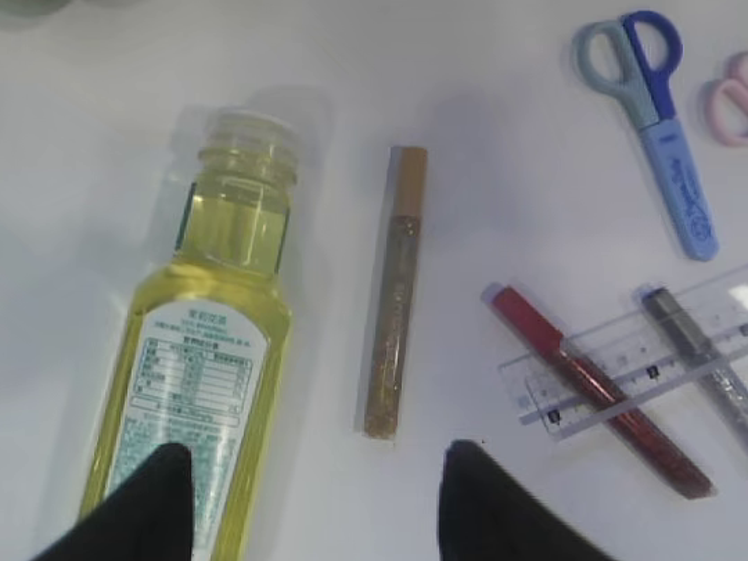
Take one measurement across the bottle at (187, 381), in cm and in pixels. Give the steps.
True span ≈ 5.6 cm
Edge pixels: (116, 366), (273, 401)
Span in pixels = √((273 − 116)² + (401 − 366)²) = 161 px
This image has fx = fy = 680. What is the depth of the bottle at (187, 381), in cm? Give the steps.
Depth = focal length × true span / span in pixels = 680 × 5.6 / 161 = 23.7 cm
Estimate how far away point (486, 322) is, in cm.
31.1
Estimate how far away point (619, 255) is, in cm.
32.0
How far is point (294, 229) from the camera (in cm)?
30.4
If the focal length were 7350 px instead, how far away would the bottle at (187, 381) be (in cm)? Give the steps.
Depth = focal length × true span / span in pixels = 7350 × 5.6 / 161 = 255.7 cm
